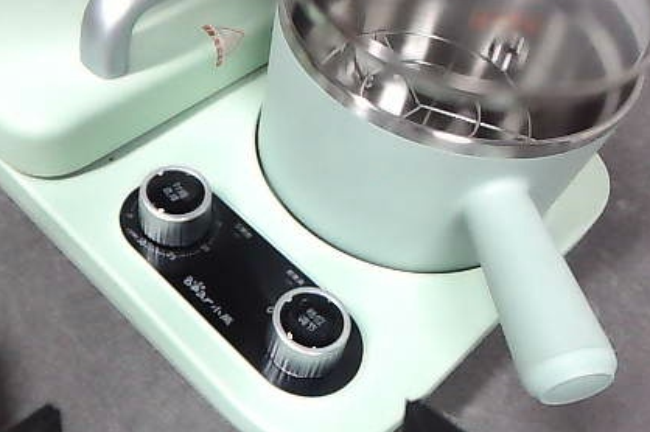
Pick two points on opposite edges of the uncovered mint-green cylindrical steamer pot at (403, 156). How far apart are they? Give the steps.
Actual size ≈ 14.2 cm
Opposite edges: (262, 111), (592, 156)
Size in pixels = √((592 − 262)² + (156 − 111)²) = 333 px
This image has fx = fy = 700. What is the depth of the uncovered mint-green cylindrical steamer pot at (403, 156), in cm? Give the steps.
Depth = focal length × actual size ÷ size in pixels = 700 × 14.2 ÷ 333 = 29.8 cm
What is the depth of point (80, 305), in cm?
36.6
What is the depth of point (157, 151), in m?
0.356
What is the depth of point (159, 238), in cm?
31.8
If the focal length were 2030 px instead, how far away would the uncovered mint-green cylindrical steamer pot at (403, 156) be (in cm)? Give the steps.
Depth = focal length × actual size ÷ size in pixels = 2030 × 14.2 ÷ 333 = 86.6 cm
